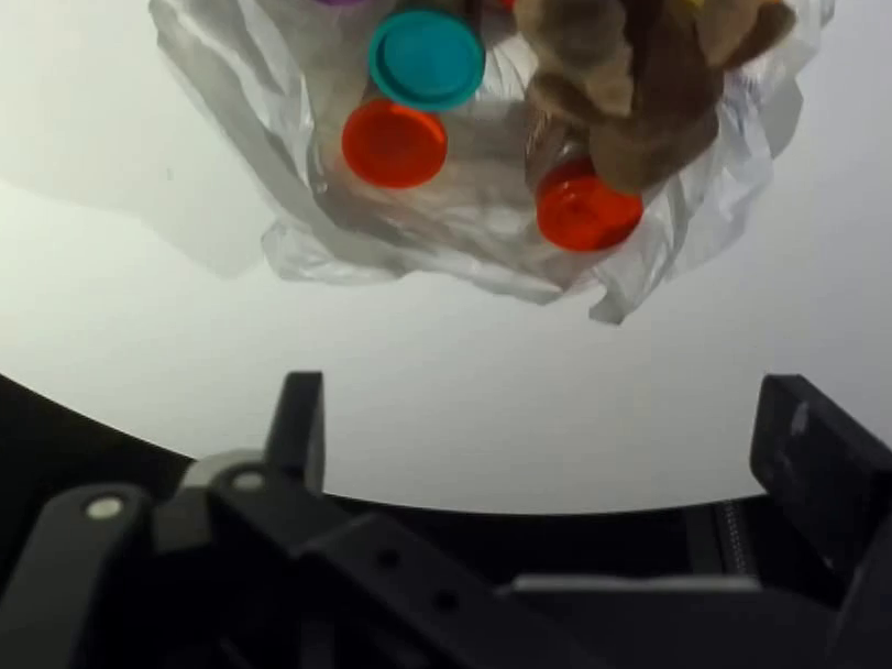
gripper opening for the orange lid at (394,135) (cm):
5
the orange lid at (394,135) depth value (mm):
384
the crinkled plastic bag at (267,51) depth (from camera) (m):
0.32
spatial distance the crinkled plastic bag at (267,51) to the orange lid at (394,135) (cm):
9
